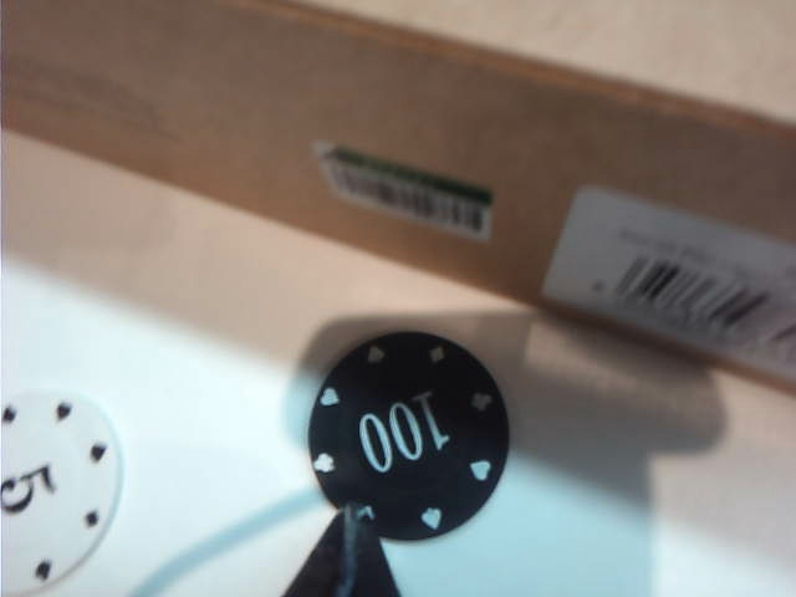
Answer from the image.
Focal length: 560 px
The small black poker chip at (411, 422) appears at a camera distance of 10.8 cm.
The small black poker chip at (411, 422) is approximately 3.8 cm in width.
